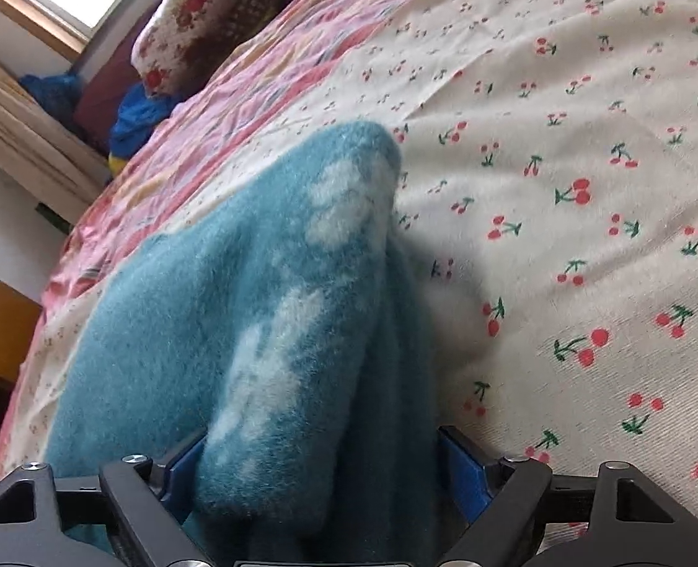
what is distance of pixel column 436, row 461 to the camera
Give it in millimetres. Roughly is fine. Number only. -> 116
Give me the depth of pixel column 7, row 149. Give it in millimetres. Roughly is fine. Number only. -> 1804
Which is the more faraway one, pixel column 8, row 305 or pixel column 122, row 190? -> pixel column 8, row 305
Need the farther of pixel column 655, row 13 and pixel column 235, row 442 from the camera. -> pixel column 655, row 13
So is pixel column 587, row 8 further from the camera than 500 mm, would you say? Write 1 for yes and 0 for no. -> 0
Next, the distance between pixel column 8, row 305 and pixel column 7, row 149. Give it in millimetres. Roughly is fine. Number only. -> 1057
